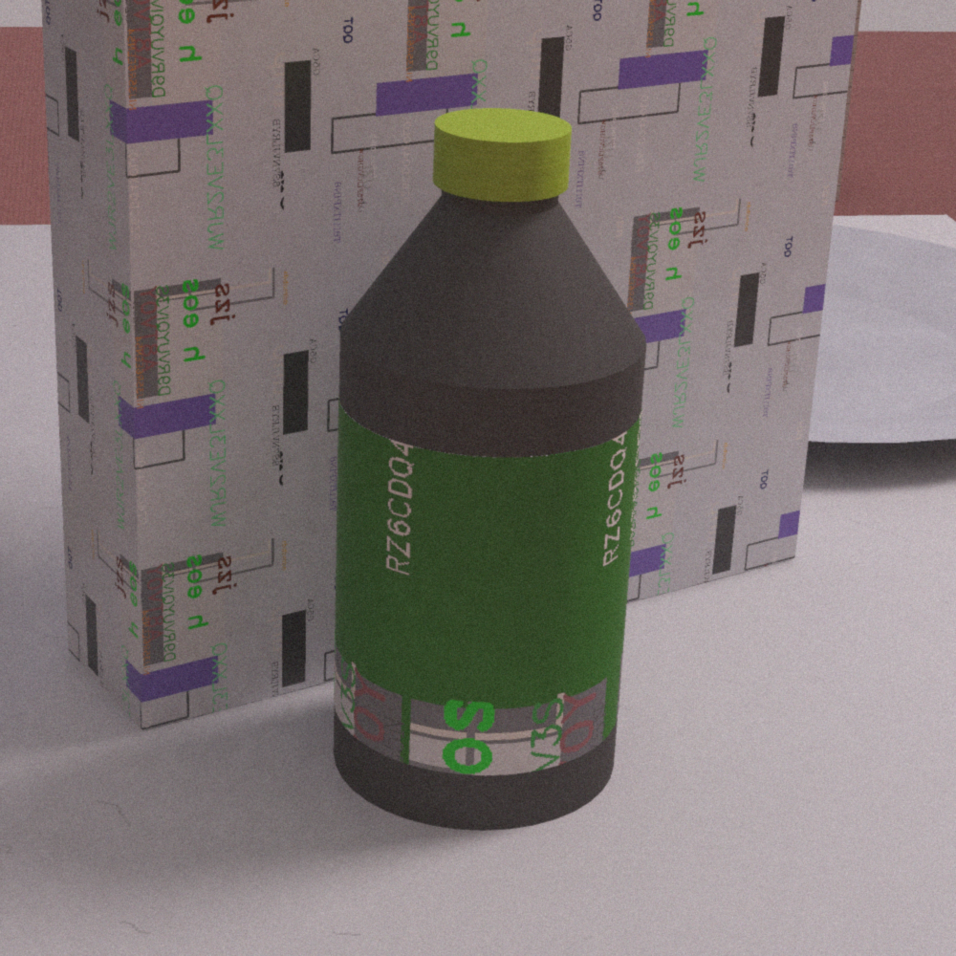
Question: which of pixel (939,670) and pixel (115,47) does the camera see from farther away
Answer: pixel (939,670)

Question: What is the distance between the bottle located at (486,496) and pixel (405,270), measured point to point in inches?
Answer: 2.1

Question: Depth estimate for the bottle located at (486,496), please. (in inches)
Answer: 17.9

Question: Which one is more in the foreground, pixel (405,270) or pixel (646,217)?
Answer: pixel (405,270)

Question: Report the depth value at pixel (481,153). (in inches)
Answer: 17.6

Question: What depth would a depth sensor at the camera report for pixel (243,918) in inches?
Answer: 17.9

